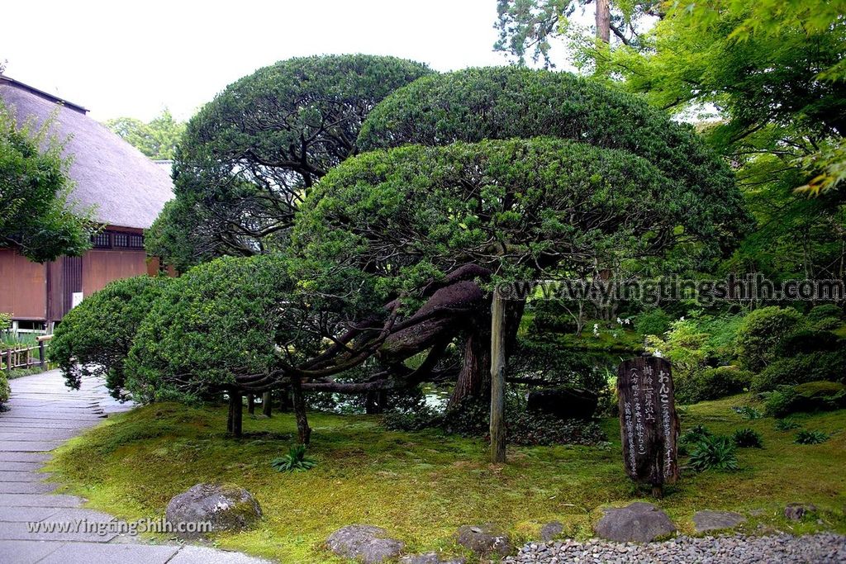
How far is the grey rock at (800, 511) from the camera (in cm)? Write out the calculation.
Edges: (784, 510), (815, 514)
True span ≈ 25.8 cm
Span in the image = √((815 − 784)² + (514 − 510)²) = 31 px
Focal length ≈ 640 px
Depth = focal length × true span ÷ span in the image = 640 × 25.8 ÷ 31 = 532.6 cm
